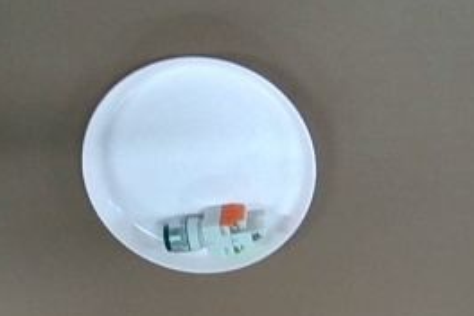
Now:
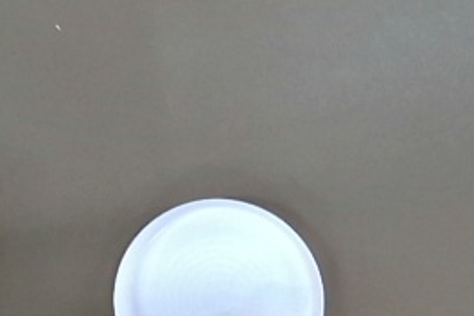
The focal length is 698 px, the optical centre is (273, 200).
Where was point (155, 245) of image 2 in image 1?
[130, 102]
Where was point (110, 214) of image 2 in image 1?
[78, 61]
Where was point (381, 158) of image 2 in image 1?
[398, 21]
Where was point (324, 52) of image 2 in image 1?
out of view
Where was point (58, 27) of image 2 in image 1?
out of view
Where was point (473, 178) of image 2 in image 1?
out of view
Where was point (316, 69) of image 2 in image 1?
out of view
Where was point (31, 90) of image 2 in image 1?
out of view
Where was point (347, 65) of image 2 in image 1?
out of view
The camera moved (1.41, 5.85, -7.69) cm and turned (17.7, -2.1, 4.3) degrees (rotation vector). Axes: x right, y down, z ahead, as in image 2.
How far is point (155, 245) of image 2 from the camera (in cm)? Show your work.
Same point in image 1: (130, 102)
Lens distortion: small
Without the rotation = (130, 102) rotated by (-17.7, 2.1, -4.3) degrees = (157, 329)
Disparity in y = 329 - 245 = 84 px
Pixels from centre = 329 - 200 = 129 px
Depth = (focal length * move down - pixels from centre * move ahead) / disparity = (698 * 5.85 - 129 * (-7.69)) / 84 = (4083.3 - (-992.01)) / 84 = 5075.31 / 84 = 60.4 cm
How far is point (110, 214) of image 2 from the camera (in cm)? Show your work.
Same point in image 1: (78, 61)
Lens distortion: small
Without the rotation = (78, 61) rotated by (-17.7, 2.1, -4.3) degrees = (106, 293)
Disparity in y = 293 - 214 = 79 px
Pixels from centre = 293 - 200 = 93 px
Depth = (focal length * move down - pixels from centre * move ahead) / disparity = (698 * 5.85 - 93 * (-7.69)) / 79 = (4083.3 - (-715.17)) / 79 = 4798.47 / 79 = 60.7 cm
